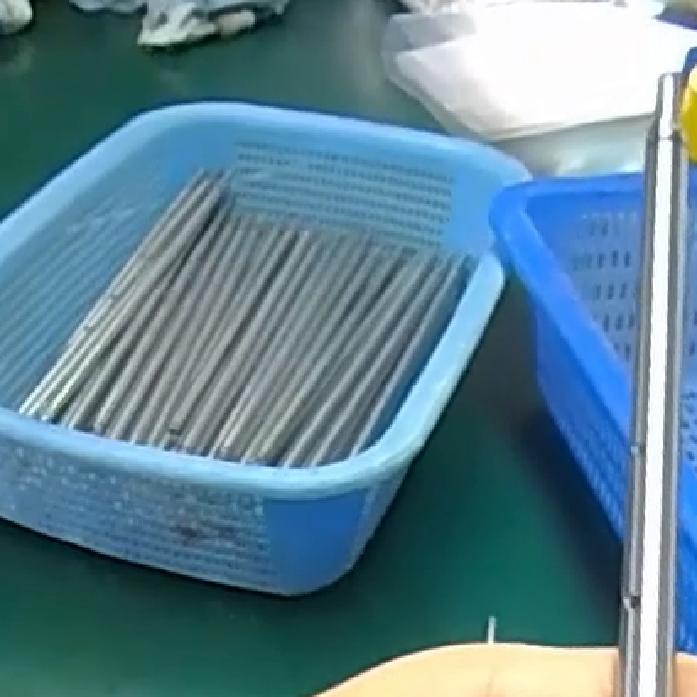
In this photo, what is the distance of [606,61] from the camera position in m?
1.022

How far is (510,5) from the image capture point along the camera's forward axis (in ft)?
3.284

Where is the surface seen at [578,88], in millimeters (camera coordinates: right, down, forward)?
(197, -224, 1043)

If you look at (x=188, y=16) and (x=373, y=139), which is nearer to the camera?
(x=373, y=139)

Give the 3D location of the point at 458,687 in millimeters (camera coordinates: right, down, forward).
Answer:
(17, 52, 173)

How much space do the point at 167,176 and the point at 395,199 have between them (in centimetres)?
13.7

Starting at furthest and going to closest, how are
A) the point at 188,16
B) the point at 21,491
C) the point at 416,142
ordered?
1. the point at 188,16
2. the point at 416,142
3. the point at 21,491

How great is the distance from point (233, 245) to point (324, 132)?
8.7 centimetres

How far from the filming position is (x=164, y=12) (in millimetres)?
984

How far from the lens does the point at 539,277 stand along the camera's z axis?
0.517m

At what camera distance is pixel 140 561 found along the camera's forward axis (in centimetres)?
49.4

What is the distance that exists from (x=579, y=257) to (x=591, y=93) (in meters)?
0.492

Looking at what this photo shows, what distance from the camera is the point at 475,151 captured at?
678 mm

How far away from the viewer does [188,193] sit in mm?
687

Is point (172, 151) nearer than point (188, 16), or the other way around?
point (172, 151)

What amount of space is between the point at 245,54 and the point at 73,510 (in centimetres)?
62.6

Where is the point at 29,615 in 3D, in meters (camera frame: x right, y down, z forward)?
(-0.136, 0.113, 0.466)

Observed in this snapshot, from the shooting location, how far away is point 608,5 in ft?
3.365

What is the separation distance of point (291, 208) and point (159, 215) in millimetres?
85

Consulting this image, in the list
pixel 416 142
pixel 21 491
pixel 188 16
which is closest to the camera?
pixel 21 491

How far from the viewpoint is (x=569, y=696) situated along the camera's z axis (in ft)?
0.549

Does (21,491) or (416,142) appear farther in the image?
(416,142)

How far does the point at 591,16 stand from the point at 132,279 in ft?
1.791
